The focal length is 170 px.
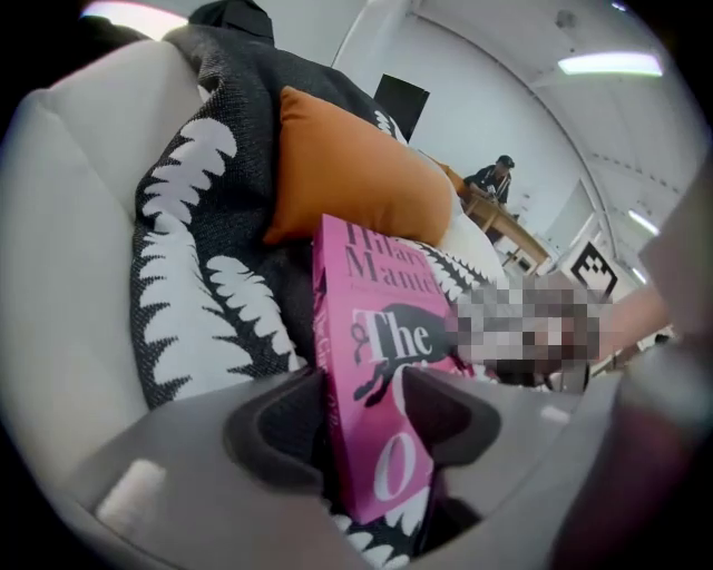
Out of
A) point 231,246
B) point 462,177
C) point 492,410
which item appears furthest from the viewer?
point 462,177

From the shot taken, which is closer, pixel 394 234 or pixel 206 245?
pixel 206 245

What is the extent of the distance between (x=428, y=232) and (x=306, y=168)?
9.71 inches

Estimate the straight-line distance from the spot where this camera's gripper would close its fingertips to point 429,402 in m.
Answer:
0.046

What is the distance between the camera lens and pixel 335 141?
0.153 metres

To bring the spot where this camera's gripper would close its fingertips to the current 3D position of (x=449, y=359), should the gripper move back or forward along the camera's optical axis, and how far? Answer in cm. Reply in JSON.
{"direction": "forward", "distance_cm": 3.2}

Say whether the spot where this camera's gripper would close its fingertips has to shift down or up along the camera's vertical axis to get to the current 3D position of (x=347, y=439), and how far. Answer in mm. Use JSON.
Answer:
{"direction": "down", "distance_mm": 30}

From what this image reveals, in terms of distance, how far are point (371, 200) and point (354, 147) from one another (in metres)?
0.069

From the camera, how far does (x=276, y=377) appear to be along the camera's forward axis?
0.082 metres

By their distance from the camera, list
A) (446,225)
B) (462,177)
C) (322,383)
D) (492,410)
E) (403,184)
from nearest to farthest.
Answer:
1. (492,410)
2. (322,383)
3. (403,184)
4. (446,225)
5. (462,177)

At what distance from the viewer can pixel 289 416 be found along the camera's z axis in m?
0.069

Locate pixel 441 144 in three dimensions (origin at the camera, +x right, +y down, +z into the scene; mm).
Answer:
(1150, -2020, 1851)

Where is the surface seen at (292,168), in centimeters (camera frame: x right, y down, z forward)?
(-7.2, -12.1, 14.7)

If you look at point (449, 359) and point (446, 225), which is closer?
point (449, 359)

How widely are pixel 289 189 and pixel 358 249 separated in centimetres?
9.9

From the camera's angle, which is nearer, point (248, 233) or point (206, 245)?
point (206, 245)

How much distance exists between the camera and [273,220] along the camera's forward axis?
17.0cm

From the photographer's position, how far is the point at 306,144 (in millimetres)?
136

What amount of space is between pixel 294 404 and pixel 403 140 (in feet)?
1.862

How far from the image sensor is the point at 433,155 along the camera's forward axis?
1.973 m

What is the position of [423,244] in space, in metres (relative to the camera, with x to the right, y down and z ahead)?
(0.119, -0.077, 0.305)

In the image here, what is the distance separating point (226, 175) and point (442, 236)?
0.399 metres

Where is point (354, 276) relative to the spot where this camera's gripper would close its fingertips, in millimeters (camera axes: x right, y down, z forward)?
(-13, -60, 25)

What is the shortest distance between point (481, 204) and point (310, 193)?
236.9 centimetres

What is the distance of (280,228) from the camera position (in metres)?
0.172

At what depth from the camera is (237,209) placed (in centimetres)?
12.7

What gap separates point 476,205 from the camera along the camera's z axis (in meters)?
1.794
